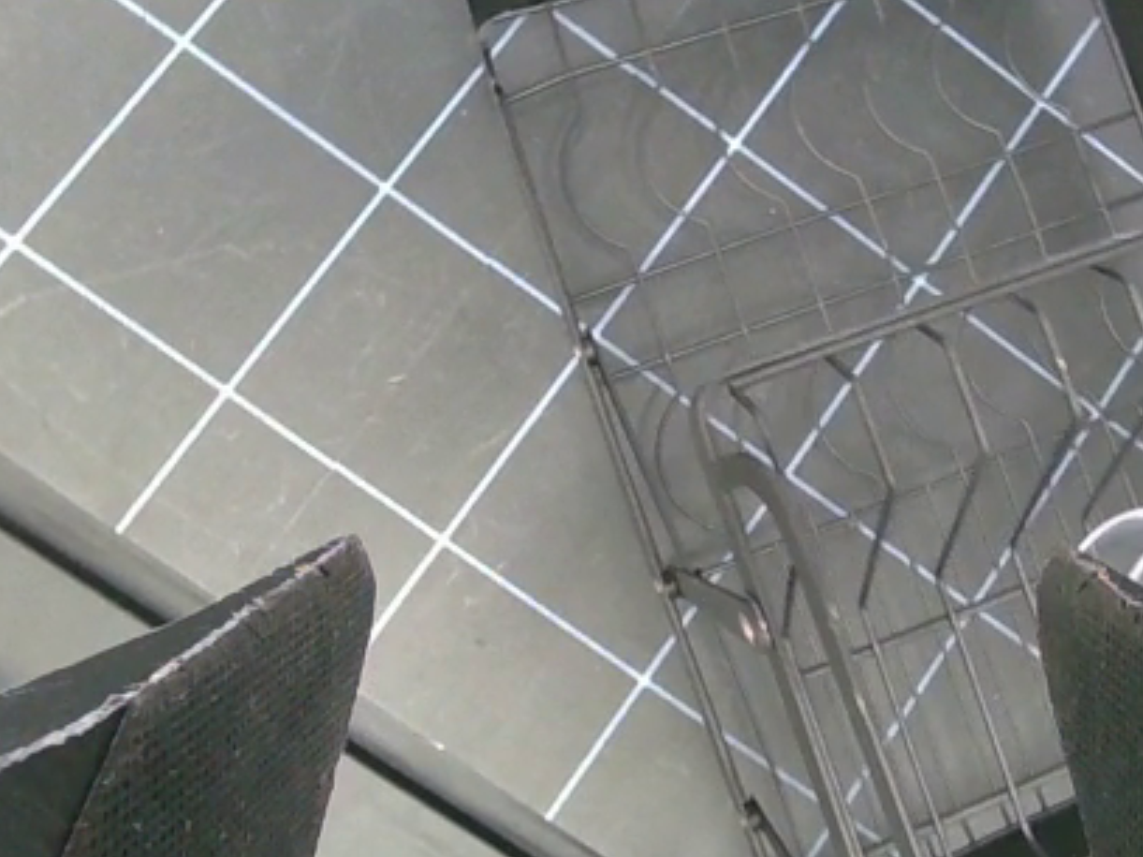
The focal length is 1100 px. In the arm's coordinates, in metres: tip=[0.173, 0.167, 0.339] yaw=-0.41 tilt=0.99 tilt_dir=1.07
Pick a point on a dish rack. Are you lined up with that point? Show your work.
Dish rack: at (731, 71)
Spot straight below the gripper: (612, 555)
Error right in the image ≈ 0.049 m
Error up in the image ≈ 0.218 m
Image right, in the arm's axes = (cos(yaw), sin(yaw)) = (cos(-0.41), sin(-0.41)) = (0.917, -0.399)
Image up, in the arm's axes = (-sin(yaw), cos(yaw)) = (0.399, 0.917)
Move = error right * image right + error up * image up = 0.049 * (0.917, -0.399) + 0.218 * (0.399, 0.917) = (0.132, 0.180) m
New position = tip + move = (0.173, 0.167) + (0.132, 0.180) = (0.305, 0.347) m
Distance to move = sqrt(0.132^2 + 0.180^2) = 0.223 m
Lined up (within 0.02 m)? 0.223 >= 0.02, so no
